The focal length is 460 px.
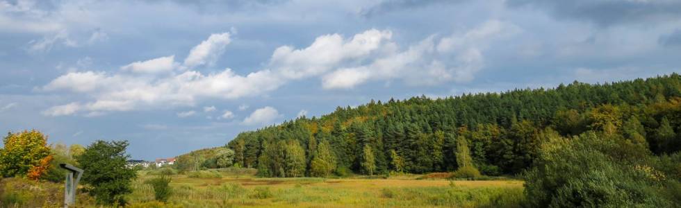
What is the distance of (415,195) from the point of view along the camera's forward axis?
3919 cm

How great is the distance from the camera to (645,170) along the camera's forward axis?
1861 cm

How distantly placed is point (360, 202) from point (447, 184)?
22835 millimetres

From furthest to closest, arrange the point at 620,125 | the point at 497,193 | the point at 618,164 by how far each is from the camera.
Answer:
the point at 620,125 → the point at 497,193 → the point at 618,164

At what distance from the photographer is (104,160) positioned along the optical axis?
2758cm

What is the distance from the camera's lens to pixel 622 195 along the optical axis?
621 inches

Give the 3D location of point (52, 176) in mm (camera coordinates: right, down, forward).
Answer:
(-25164, 6344, 39938)

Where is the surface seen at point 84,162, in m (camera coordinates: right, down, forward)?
(-15.14, 3.47, 27.03)

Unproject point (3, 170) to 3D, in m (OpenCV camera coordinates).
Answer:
(-27.49, 5.46, 37.25)

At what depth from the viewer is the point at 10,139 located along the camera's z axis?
3841cm

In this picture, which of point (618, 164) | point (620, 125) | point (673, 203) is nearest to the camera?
point (673, 203)

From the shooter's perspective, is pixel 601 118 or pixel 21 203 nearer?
pixel 21 203

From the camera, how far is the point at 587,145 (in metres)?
23.5

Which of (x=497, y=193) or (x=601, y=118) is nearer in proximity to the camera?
(x=497, y=193)

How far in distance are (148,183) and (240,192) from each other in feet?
30.7

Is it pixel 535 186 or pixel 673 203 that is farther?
pixel 535 186

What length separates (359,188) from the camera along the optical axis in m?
52.8

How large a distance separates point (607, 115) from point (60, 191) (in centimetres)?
7439

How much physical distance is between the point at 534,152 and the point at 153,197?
62177mm

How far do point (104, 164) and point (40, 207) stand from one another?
168 inches

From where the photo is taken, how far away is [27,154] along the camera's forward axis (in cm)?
3809

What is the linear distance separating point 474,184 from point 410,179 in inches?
884

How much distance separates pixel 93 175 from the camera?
27.1 m
